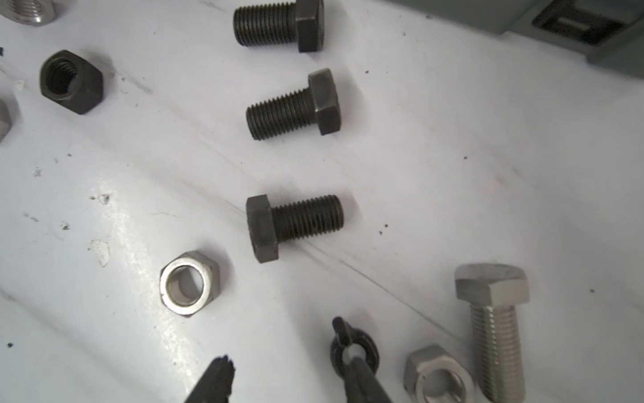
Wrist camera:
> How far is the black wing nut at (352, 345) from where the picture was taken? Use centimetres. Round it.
Around 13 centimetres
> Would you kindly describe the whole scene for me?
Dark and silver hex bolts and nuts lie spread out on a white surface with scratches and specks. Two dark gripper tips reach in from the bottom edge, near a small black ring-shaped part. A grey-green object is partly visible in the top right corner.
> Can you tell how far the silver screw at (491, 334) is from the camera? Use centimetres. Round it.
Around 13 centimetres
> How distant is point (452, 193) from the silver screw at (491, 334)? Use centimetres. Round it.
Around 6 centimetres
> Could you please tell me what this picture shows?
It shows metal bolts, nuts and other small hardware scattered on a scuffed white surface, with dark gripper tips at the bottom edge.
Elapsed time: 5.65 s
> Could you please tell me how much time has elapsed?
The elapsed time is 5.65 s.
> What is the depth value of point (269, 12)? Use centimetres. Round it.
Around 13 centimetres
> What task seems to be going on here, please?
Picking up small hardware parts
